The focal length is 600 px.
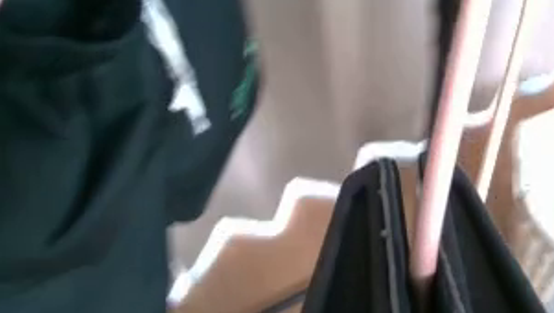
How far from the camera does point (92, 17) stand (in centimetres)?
46.7

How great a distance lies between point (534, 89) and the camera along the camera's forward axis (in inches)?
57.47

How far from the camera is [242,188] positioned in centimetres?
123.1

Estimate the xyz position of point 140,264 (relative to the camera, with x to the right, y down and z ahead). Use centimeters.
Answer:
(-13.0, 10.5, 60.6)

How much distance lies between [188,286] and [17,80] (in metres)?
1.029

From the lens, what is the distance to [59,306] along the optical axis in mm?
538

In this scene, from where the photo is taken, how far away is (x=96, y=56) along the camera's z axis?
44.7 centimetres

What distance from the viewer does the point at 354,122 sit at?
121.3cm

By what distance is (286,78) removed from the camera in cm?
103.2

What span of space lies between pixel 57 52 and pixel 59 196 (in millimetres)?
93

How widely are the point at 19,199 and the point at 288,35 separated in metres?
0.612

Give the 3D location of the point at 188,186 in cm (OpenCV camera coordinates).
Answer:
(-10.1, 3.6, 72.8)

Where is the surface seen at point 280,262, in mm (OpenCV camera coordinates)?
(10, 240, 1375)

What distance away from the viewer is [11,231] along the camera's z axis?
1.308 feet

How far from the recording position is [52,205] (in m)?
0.420
